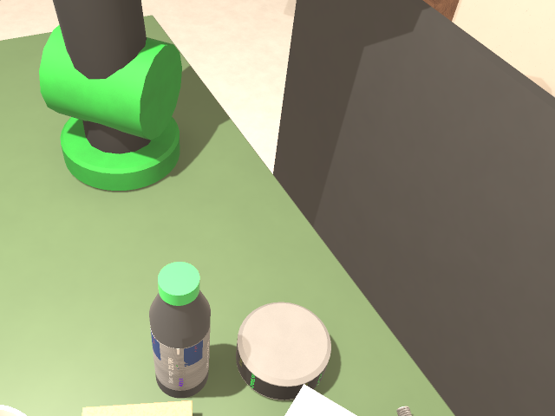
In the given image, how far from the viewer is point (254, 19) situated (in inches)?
104.31

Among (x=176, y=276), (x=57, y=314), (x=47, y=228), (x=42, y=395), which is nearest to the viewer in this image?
(x=176, y=276)

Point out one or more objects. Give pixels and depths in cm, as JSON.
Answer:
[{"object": "bottle", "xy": [180, 331], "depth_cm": 42.5}, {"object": "can", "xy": [282, 350], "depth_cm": 50.4}]

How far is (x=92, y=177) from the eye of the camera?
2.119 ft

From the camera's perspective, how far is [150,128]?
61.9cm

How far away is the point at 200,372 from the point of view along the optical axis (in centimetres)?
48.3

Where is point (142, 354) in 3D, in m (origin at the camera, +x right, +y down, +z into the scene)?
(-0.124, 0.135, 0.526)

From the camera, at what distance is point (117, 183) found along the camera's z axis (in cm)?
64.9

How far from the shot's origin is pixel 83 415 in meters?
0.46

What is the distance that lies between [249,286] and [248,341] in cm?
9.2

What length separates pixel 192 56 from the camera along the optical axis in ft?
7.83

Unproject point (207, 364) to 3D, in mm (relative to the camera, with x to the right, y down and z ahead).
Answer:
(-60, 135, 493)

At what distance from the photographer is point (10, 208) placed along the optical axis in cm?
62.8

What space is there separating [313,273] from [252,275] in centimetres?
6.5

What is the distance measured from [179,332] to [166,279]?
0.147 feet

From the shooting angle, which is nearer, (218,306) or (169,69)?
(218,306)

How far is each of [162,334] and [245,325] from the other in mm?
107

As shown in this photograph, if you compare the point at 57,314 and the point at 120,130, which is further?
the point at 120,130
